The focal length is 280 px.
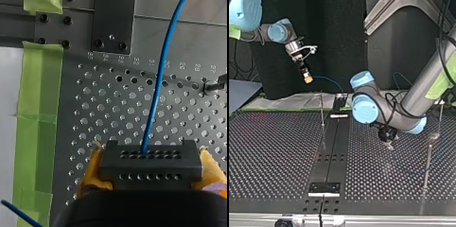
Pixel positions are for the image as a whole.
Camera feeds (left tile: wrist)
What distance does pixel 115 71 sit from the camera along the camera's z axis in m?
0.373

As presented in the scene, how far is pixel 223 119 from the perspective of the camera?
0.363 metres

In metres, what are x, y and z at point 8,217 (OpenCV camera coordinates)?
(-0.139, 0.138, 0.394)

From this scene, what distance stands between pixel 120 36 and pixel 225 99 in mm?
158

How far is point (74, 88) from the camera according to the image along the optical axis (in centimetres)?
37.9

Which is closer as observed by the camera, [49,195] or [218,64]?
[218,64]

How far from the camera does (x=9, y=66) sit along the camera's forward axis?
1.267 feet

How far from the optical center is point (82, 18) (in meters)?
0.374

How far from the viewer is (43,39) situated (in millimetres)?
379

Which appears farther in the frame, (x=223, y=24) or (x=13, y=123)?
(x=13, y=123)

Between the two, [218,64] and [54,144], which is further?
[54,144]

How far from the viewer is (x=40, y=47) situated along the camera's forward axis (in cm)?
38.0

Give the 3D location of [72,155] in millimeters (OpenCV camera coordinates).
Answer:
(-54, 56, 382)

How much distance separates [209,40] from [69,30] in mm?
180

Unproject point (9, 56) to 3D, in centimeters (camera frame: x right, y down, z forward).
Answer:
(-13.1, -7.3, 38.6)

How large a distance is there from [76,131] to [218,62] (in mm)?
206

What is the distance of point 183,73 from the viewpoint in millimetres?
364

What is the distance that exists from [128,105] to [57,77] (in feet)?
0.321

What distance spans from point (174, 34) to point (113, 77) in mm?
96

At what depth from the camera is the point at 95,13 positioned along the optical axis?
36.9 cm

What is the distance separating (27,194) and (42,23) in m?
0.223
